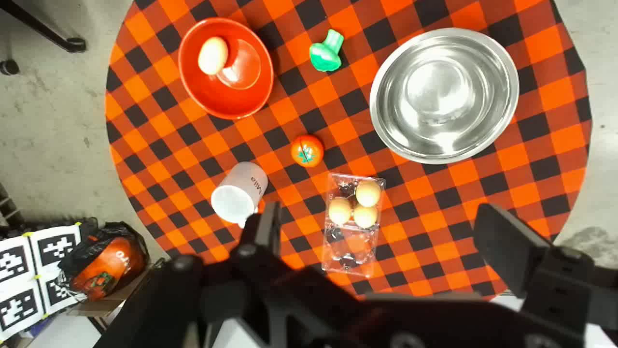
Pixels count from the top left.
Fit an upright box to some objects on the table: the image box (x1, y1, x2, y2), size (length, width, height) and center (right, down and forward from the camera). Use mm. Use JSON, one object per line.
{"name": "green plastic toy", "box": [309, 29, 343, 72], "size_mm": [57, 45, 52], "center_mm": [28, -192, 551]}
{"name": "silver metal bowl", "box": [370, 28, 519, 164], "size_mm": [192, 189, 75], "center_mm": [196, -121, 537]}
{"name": "red tomato", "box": [291, 135, 324, 167], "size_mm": [55, 49, 50], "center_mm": [-1, -47, 637]}
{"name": "red bowl", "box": [179, 17, 274, 119], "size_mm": [157, 143, 49], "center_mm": [-136, -176, 599]}

